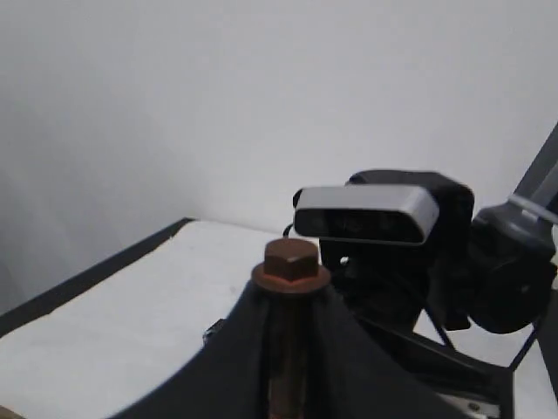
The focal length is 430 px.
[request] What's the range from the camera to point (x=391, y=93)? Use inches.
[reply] 25.9 inches
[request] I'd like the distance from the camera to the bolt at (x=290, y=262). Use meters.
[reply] 0.101 meters
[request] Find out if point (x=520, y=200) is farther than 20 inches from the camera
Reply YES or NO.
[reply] NO
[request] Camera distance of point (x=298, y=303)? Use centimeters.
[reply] 9.9 centimeters
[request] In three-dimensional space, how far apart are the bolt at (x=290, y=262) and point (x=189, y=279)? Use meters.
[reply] 0.572 meters
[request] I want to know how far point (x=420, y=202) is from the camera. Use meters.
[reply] 0.205 meters
